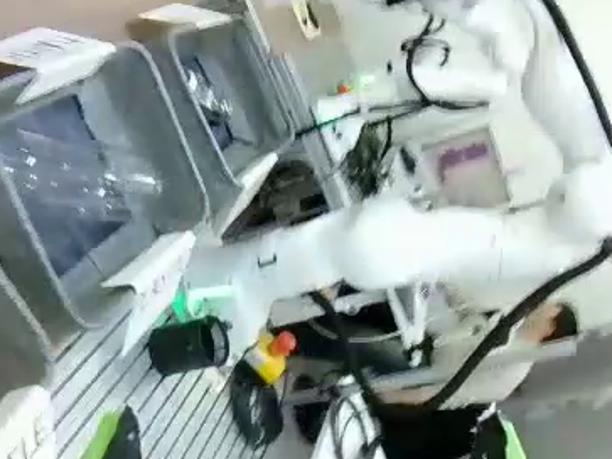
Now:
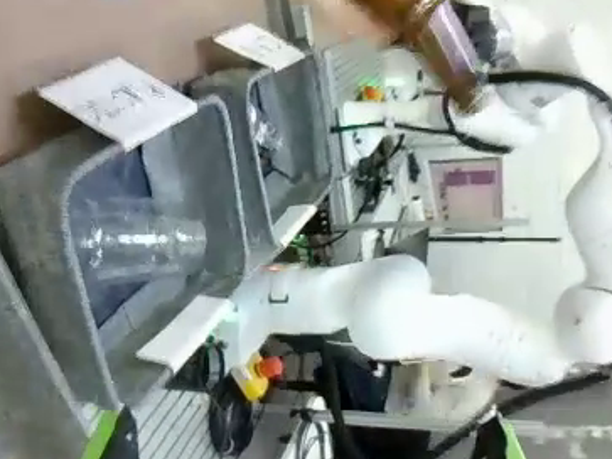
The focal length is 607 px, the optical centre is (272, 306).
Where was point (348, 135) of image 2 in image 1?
[327, 131]
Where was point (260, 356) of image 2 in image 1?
[270, 334]
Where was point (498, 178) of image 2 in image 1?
[491, 146]
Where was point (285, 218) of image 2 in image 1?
[247, 169]
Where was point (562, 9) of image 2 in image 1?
out of view
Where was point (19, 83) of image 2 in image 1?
out of view
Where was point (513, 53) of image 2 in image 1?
out of view
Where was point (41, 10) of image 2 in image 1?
out of view
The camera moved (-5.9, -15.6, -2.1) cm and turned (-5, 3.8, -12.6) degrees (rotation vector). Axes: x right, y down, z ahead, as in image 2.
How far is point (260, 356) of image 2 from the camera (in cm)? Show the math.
Same point in image 1: (270, 334)
Lens distortion: small
With the camera's turn undone = (270, 334) rotated by (5, -3.8, 12.6) degrees = (230, 276)
Parallax in y = 276 - 356 = -80 px
Pixels from centre = 276 - 306 = -30 px
Depth = (focal length * move down - pixels from centre * move ahead) / parallax = (607 * (-15.6) - (-30) * (-2.1)) / (-80) = (-9469.2 - 63) / (-80) = -9532.2 / (-80) = 119.2 cm
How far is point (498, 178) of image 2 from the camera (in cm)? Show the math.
Same point in image 1: (491, 146)
Lens distortion: too large to triangulate
Depth: about 283.8 cm
